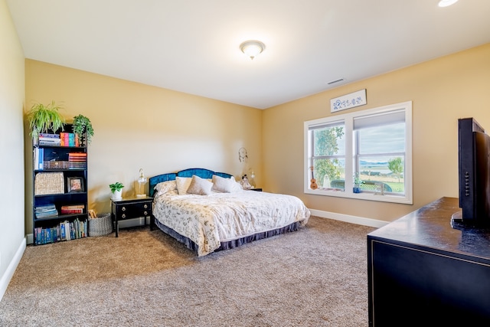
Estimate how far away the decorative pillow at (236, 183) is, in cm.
500.6
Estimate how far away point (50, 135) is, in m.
3.36
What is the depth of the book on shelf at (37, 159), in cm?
328.1
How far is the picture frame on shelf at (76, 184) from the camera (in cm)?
359.6
